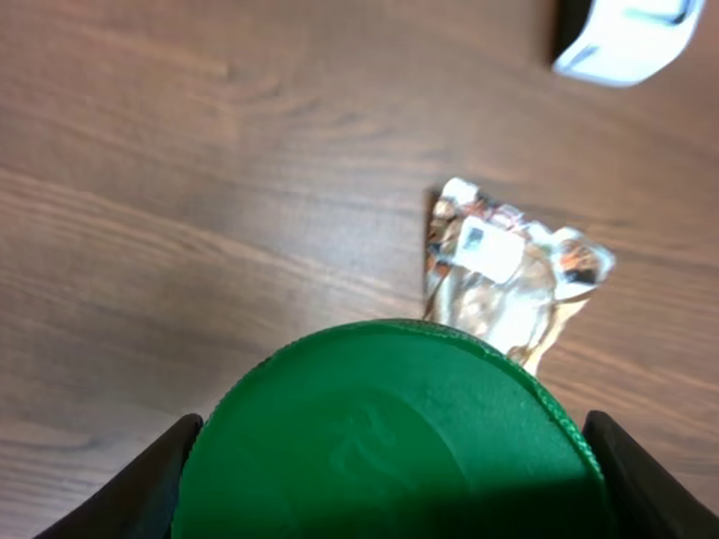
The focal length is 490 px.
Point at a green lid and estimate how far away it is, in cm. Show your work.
Position in the image: (385, 434)
Opposite edges: (202, 429), (575, 428)
Span in the image = √((575 - 202)² + (429 - 428)²) = 373 px
Physical span ≈ 5.7 cm
Distance = focal length · physical span / span in the image = 490 · 5.7 / 373 = 7.5 cm
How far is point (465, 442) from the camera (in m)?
0.073
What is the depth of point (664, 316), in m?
0.464
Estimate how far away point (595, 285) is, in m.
0.411
